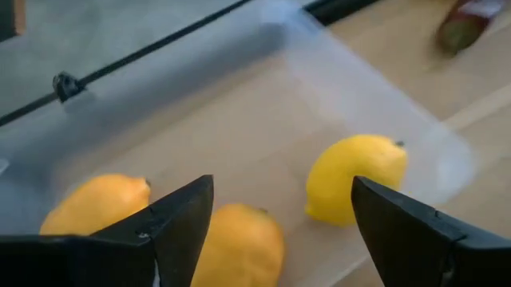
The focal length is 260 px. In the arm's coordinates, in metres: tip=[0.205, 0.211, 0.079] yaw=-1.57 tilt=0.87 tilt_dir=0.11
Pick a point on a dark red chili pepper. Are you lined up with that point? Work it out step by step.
Dark red chili pepper: at (473, 13)
Going straight down, the gripper lands at: (288, 232)
Gap right in the picture ≈ 0.163 m
Gap up in the picture ≈ 0.163 m
Picture right, in the arm's axes = (cos(yaw), sin(yaw)) = (cos(-1.57), sin(-1.57)) = (0.001, -1.000)
Picture up, in the arm's axes = (-sin(yaw), cos(yaw)) = (1.000, 0.001)
Move = gap right × picture right + gap up × picture up = 0.163 × (0.001, -1.000) + 0.163 × (1.000, 0.001) = (0.163, -0.163) m
New position = tip + move = (0.205, 0.211) + (0.163, -0.163) = (0.368, 0.048) m
Length of the move = √(0.163² + (-0.163)²) = 0.231 m
Lined up (within 0.02 m)? 0.231 ≥ 0.02, so no
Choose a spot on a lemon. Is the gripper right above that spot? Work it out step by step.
Lemon: at (368, 155)
Going straight down, the gripper lands at: (288, 232)
Gap right in the picture ≈ 0.051 m
Gap up in the picture ≈ 0.033 m
Picture right, in the arm's axes = (cos(yaw), sin(yaw)) = (cos(-1.57), sin(-1.57)) = (0.001, -1.000)
Picture up, in the arm's axes = (-sin(yaw), cos(yaw)) = (1.000, 0.001)
Move = gap right × picture right + gap up × picture up = 0.051 × (0.001, -1.000) + 0.033 × (1.000, 0.001) = (0.033, -0.051) m
New position = tip + move = (0.205, 0.211) + (0.033, -0.051) = (0.238, 0.160) m
Length of the move = √(0.033² + (-0.051)²) = 0.061 m
Lined up (within 0.02 m)? 0.061 ≥ 0.02, so no
